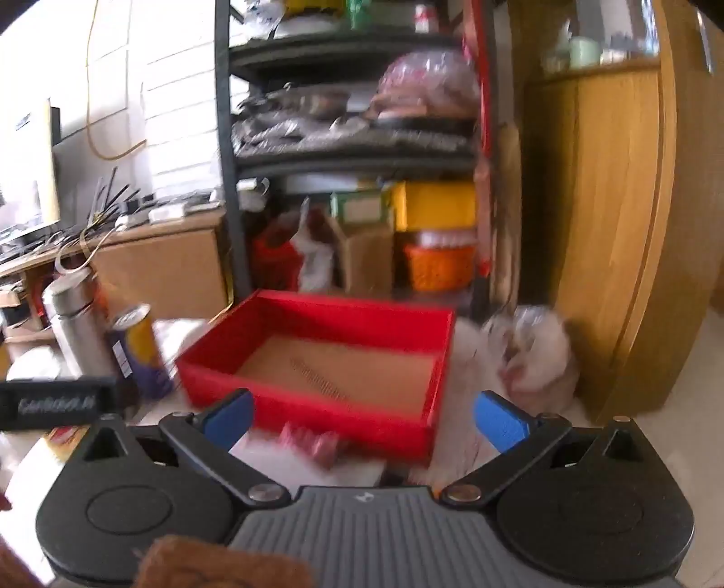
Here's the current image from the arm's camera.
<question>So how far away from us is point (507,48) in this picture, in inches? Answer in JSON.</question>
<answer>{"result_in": 29.9}</answer>
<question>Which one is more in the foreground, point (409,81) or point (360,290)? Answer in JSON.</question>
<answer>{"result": "point (409,81)"}</answer>
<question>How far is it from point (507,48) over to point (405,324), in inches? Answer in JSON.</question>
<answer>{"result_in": 40.2}</answer>
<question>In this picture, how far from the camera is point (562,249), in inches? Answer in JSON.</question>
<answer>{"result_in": 29.7}</answer>
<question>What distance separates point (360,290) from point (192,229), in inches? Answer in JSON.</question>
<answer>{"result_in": 17.8}</answer>
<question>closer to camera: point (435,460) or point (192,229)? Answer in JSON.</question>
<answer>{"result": "point (435,460)"}</answer>
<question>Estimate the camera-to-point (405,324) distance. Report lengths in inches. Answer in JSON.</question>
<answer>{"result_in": 16.7}</answer>
